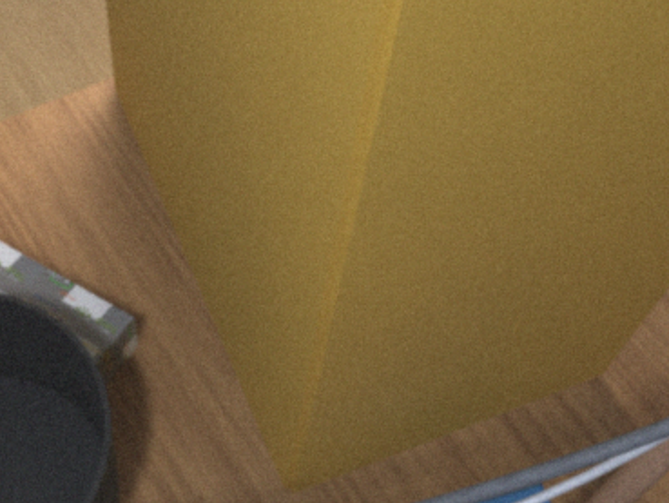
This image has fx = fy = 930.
Question: what is distance of pixel [67, 300] to the camera
(1) 111 centimeters (2) 28 centimeters (3) 224 centimeters (4) 55 centimeters
Answer: 4

Question: How far does the camera sit from pixel [657, 293]?
(1) 52 centimeters (2) 98 centimeters
Answer: 1

Question: Tell me the distance between the camera and pixel [44, 436].
(1) 200 centimeters (2) 54 centimeters (3) 387 centimeters (4) 104 centimeters
Answer: 2

Question: Pixel [24, 407] or pixel [586, 276], farther from camera?
(1) pixel [24, 407] (2) pixel [586, 276]
Answer: 1

Question: What's the depth to pixel [349, 220]?
(1) 47 centimeters (2) 33 centimeters (3) 69 centimeters
Answer: 2

Question: Please report the distance between the lens and pixel [207, 304].
(1) 60 centimeters (2) 23 centimeters (3) 37 centimeters (4) 14 centimeters
Answer: 1

